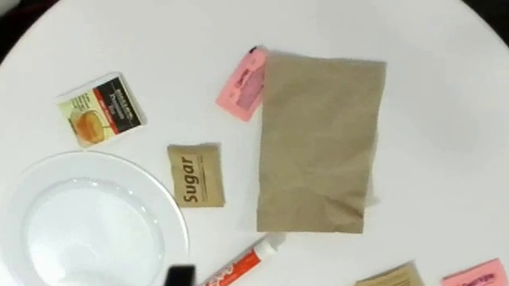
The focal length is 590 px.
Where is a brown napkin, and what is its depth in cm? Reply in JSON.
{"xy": [323, 92], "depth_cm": 54.5}
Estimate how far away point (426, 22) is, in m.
0.524
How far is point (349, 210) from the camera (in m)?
0.586
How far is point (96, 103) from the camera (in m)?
0.538
